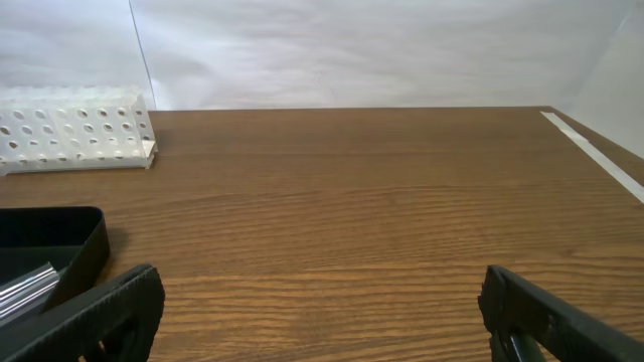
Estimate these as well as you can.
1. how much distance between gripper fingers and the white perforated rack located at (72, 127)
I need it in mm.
431 mm, roughly.
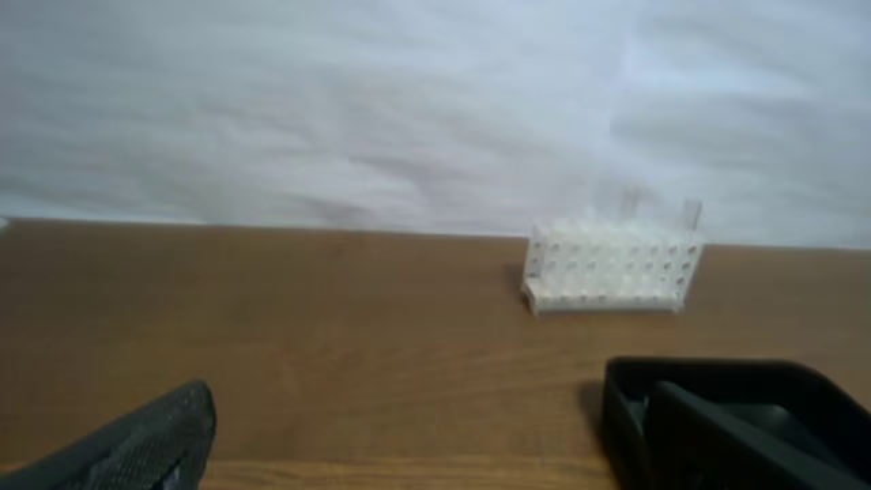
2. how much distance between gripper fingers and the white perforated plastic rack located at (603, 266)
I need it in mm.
415 mm, roughly.
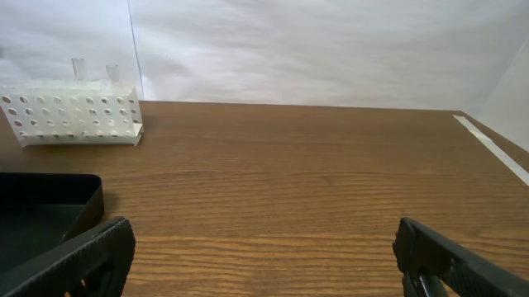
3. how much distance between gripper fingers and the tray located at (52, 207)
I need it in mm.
338 mm, roughly.
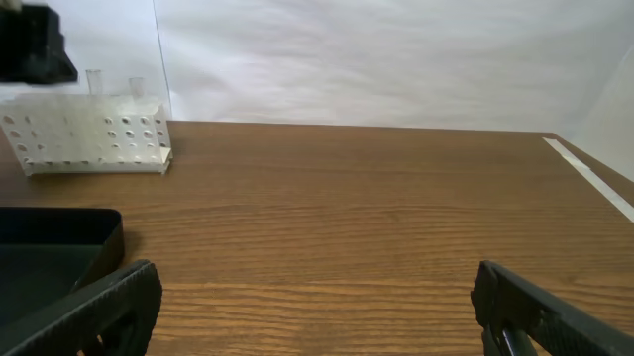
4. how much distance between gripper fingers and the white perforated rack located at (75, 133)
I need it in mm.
443 mm, roughly.
